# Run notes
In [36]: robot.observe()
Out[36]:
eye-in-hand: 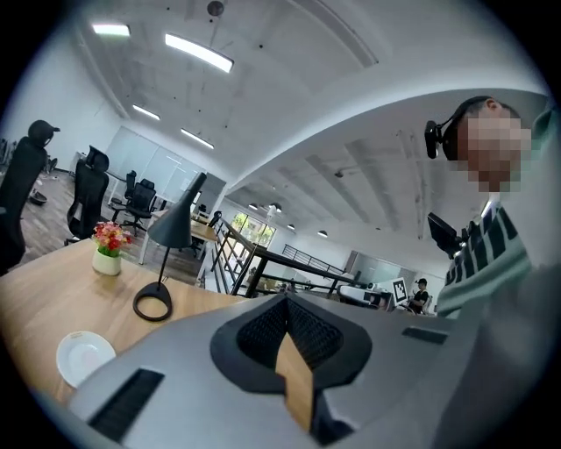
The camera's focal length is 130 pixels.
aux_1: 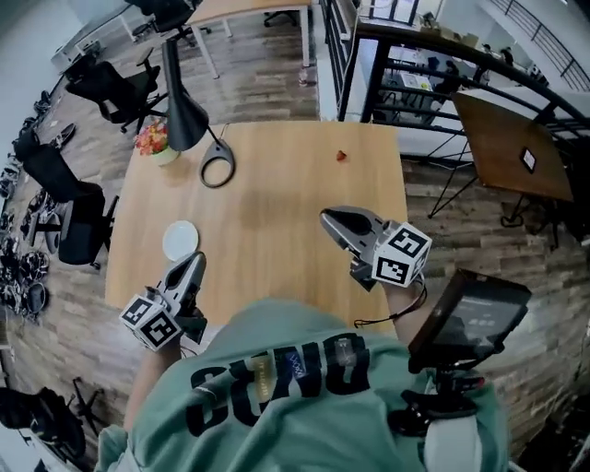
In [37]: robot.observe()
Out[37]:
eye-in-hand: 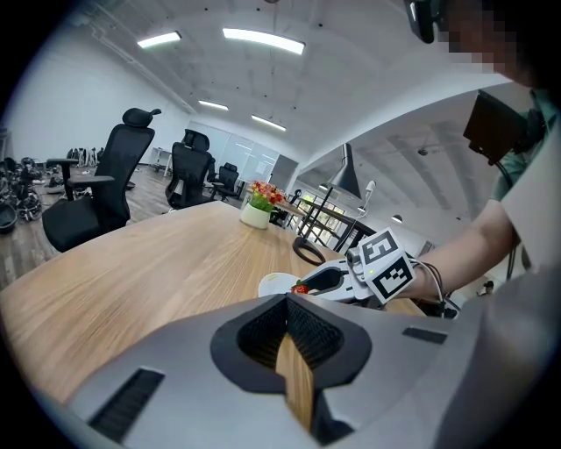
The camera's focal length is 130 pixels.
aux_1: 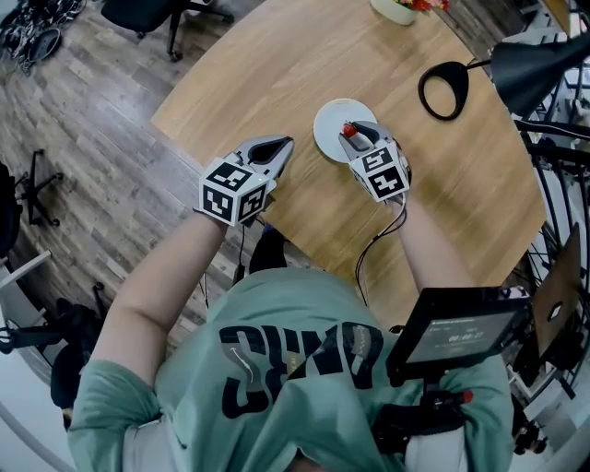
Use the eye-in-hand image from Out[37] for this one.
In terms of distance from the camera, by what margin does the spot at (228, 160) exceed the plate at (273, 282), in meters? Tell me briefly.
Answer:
Close to 4.58 m.
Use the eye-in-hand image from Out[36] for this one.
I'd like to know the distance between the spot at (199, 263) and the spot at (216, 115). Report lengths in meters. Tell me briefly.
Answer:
Best guess: 4.31 m.
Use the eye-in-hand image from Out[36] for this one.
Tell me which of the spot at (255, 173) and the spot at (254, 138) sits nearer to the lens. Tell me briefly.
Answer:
Going with the spot at (255, 173).
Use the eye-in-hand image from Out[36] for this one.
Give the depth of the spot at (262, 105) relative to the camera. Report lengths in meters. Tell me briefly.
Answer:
Approximately 2.38 m.
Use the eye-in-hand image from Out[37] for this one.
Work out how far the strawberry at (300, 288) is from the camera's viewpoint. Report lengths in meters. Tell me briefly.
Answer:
About 0.24 m from the camera.
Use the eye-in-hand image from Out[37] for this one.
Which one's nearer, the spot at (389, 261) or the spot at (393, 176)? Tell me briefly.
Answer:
I'd say the spot at (389, 261).
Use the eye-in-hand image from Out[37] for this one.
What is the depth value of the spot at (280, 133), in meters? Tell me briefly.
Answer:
About 4.79 m.
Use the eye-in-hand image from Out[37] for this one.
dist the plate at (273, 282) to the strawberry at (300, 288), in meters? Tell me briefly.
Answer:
Approximately 0.06 m.
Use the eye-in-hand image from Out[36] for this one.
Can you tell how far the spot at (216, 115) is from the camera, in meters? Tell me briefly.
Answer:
Its depth is about 3.12 m.
